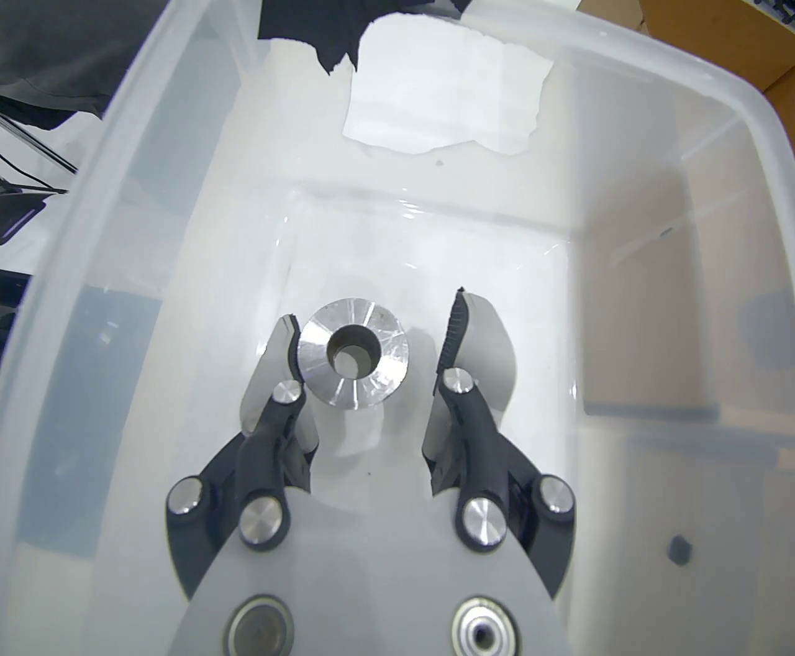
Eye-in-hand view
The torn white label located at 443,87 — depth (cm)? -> 10.8
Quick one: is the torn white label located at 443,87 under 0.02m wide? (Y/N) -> N
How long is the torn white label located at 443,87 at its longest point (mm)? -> 71
